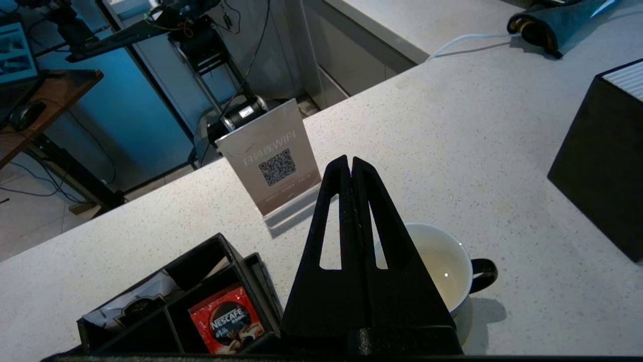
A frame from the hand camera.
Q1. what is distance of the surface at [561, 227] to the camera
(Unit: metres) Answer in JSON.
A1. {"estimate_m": 0.378}

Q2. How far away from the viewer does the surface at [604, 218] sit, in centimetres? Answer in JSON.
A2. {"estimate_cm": 35.4}

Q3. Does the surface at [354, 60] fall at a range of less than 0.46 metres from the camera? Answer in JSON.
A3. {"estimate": false}

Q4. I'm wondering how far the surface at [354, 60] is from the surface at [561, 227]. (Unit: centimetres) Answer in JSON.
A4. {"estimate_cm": 78.5}

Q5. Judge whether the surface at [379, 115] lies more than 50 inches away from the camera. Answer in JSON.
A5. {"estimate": false}

